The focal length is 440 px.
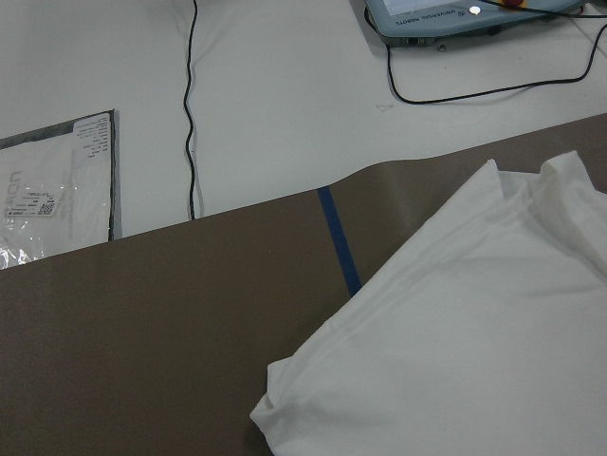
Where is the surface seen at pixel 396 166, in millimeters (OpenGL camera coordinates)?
(77, 53, -366)

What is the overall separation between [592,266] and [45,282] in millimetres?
412

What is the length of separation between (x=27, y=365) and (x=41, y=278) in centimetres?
7.0

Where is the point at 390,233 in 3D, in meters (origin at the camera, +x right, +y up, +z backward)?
(0.066, -0.002, -0.338)

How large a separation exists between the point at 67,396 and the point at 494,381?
28.5 cm

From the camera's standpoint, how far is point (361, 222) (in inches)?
13.65

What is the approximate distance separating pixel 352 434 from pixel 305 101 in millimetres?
426

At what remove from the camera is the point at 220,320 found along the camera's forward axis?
32.0 centimetres

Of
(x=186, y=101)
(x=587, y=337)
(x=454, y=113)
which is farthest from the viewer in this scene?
(x=186, y=101)

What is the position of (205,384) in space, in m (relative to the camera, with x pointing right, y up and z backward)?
(-0.067, -0.104, -0.298)

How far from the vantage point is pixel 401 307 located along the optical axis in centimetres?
30.8

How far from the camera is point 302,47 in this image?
63.1 centimetres

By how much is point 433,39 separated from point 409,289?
42.9cm

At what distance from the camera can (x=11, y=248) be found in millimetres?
498

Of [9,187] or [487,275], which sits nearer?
[487,275]

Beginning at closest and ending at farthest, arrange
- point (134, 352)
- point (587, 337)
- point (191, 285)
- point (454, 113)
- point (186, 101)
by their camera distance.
point (587, 337), point (134, 352), point (191, 285), point (454, 113), point (186, 101)

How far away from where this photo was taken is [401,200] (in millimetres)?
351

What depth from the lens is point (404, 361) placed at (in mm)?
288

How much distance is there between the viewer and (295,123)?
0.559 m

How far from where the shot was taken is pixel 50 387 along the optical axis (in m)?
0.310

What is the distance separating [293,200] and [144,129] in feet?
1.031

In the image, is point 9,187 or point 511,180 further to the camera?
point 9,187
